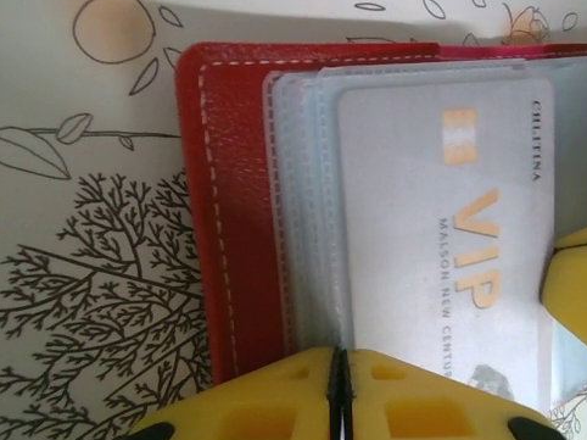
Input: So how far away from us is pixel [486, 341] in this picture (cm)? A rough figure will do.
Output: 11 centimeters
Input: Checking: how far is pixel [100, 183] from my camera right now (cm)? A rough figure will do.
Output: 8 centimeters
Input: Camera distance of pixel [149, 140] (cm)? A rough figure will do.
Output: 8 centimeters
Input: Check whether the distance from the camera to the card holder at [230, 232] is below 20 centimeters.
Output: yes
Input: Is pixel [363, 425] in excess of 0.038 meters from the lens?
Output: yes
